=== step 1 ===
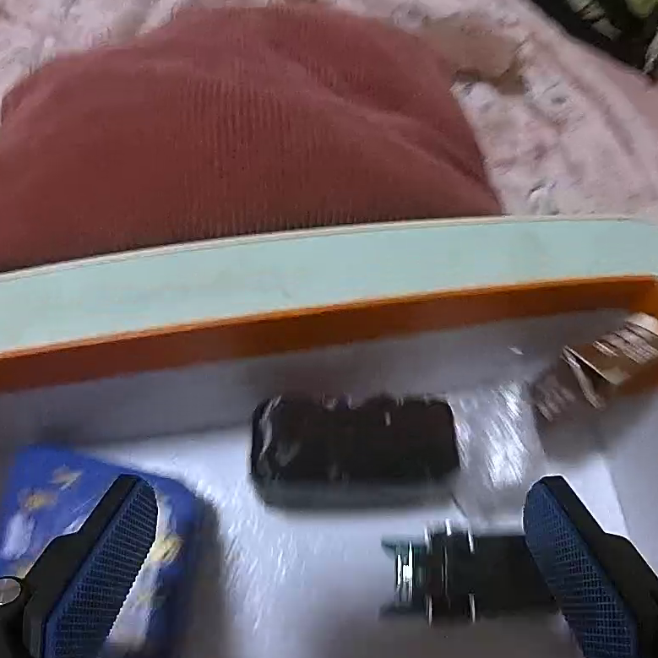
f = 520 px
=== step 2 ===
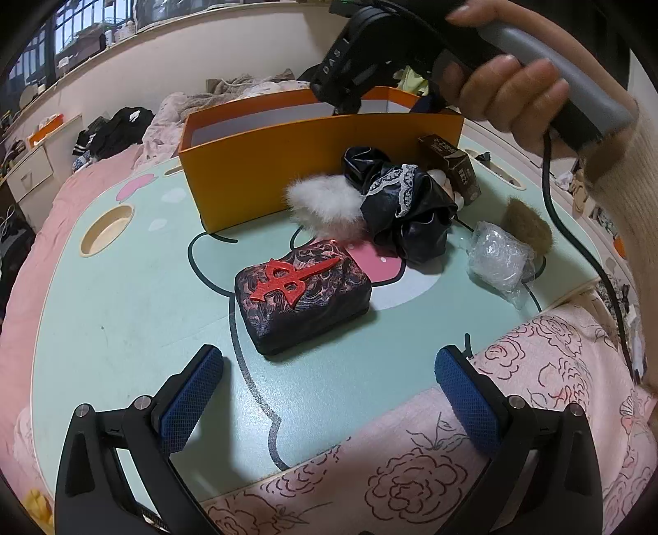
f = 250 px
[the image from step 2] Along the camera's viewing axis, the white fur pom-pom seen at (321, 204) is 162 mm out.
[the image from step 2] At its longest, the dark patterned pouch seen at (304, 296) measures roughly 62 mm.
